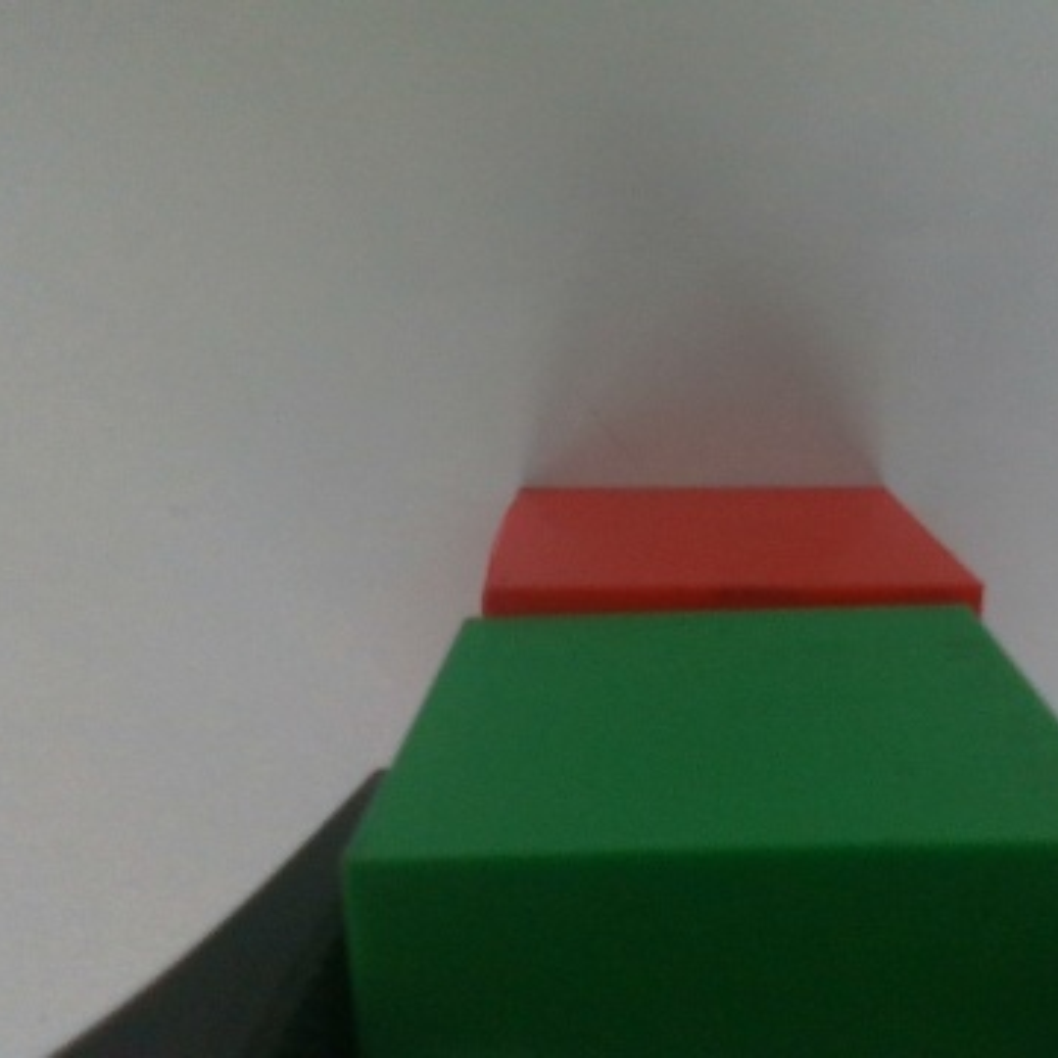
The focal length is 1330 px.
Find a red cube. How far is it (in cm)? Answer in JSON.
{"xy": [727, 553], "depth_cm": 14.0}
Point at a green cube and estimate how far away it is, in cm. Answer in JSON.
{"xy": [745, 809], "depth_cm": 8.7}
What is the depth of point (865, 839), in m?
0.084
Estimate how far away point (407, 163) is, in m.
0.161
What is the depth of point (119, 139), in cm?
16.0
